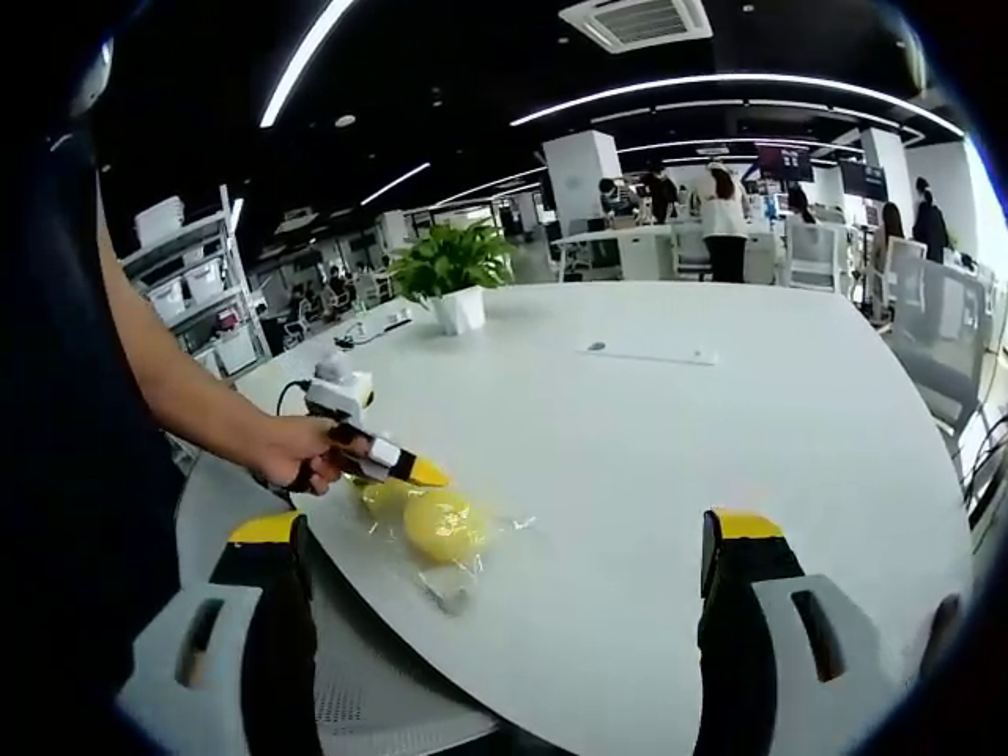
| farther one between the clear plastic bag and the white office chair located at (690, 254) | white office chair |
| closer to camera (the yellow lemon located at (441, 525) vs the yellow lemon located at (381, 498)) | yellow lemon located at (441, 525) |
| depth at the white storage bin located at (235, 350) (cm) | 172.8 |
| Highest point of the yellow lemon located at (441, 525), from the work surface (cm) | 4.1 |
